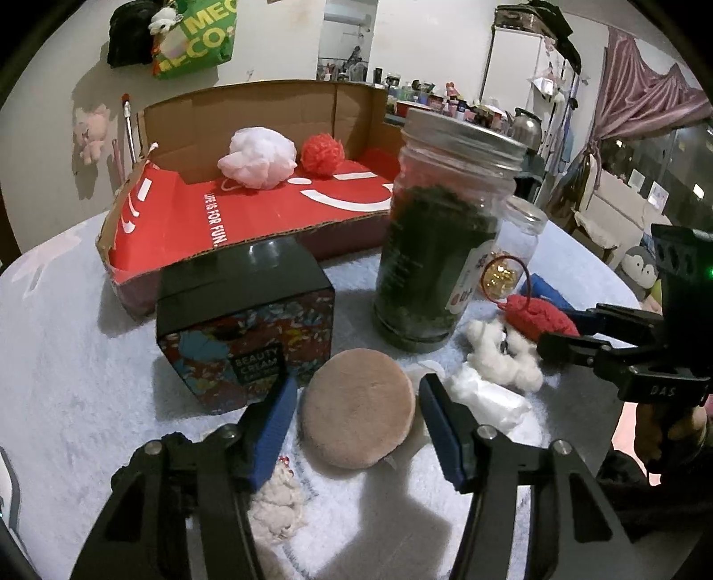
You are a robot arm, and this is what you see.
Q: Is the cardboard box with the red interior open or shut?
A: It is open.
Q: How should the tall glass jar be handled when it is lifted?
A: Grip it firmly and keep it upright.
Q: Please report the distance between the lens and the round tan puff at (360,407). Answer in a sentence.
A: The round tan puff at (360,407) lies at roughly 10.6cm from the camera.
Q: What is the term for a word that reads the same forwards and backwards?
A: A palindrome.
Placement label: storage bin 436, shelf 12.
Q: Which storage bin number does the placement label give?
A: The label gives storage bin number 436.
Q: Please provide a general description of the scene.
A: A fisheye view shows a table with assorted small items on it, including jars, a dark patterned box, soft puffs and a cardboard box with a red interior. Black gripper jaws extend in from the bottom edge, and another black gripper device is held by a hand at the right. Behind the table are a white wall with hanging bags, a cluttered surface and a draped pink curtain.
Q: Which lies at a shorter distance from the camera: the spot at pixel (279,383) or the spot at pixel (364,165)? Answer in a sentence.
A: Checking the spot at pixel (279,383) against the spot at pixel (364,165), the one with less depth is the spot at pixel (279,383).
